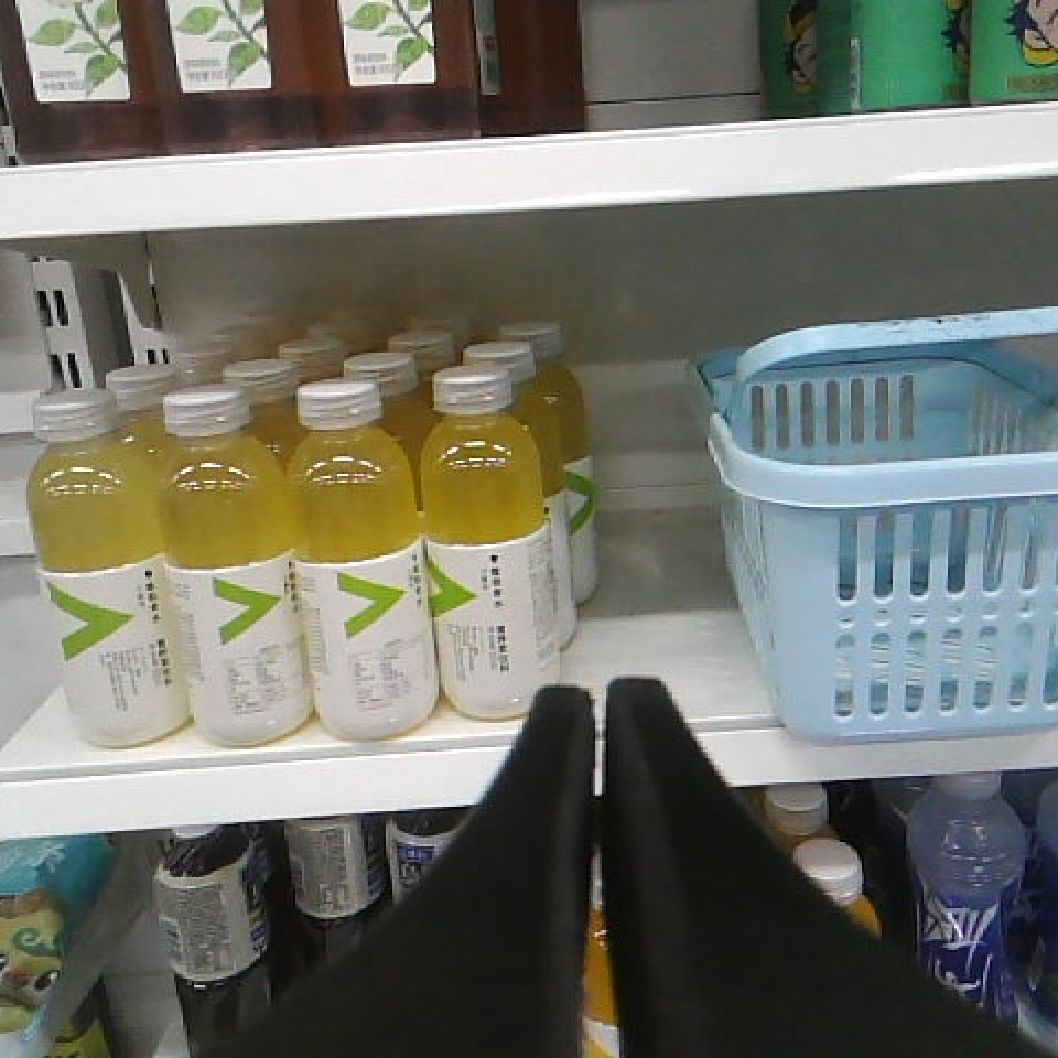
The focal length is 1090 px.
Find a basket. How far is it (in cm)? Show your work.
Location: (929, 598)
Edges: (923, 321), (961, 736)
Size in pixels = √((961 - 923)² + (736 - 321)²) = 417 px
Physical size ≈ 20.3 cm
Depth = focal length × physical size / size in pixels = 1090 × 20.3 / 417 = 53.1 cm
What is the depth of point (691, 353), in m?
0.861
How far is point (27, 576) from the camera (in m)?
0.887
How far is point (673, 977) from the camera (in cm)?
6.6
